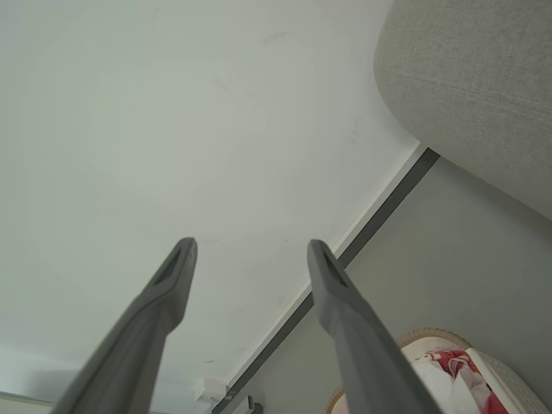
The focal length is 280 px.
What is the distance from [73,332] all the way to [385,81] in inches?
37.94

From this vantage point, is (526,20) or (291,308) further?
(291,308)

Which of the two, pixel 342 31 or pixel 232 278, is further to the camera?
pixel 232 278

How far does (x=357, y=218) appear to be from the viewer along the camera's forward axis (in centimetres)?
70.1

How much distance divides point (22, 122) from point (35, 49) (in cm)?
12.9

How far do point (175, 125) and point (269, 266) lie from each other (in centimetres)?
41.1

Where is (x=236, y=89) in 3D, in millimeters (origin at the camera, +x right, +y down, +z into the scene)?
(-73, -207, 510)

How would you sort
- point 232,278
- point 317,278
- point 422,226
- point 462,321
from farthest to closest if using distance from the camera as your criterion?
point 232,278 → point 422,226 → point 462,321 → point 317,278

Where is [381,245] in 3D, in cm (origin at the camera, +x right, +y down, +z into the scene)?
(25.5, 9.5, 69.8)

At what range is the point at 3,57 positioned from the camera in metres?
0.415

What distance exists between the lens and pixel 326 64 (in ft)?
1.697

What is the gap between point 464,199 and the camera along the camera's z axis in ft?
1.837

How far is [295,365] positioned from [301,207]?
0.492 meters

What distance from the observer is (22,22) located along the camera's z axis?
40.1 centimetres

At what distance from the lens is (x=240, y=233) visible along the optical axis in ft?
2.179

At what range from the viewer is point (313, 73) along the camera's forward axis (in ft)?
1.708

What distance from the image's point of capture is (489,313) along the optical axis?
44.5 centimetres

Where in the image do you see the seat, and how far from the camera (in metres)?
[521, 86], 0.197 metres
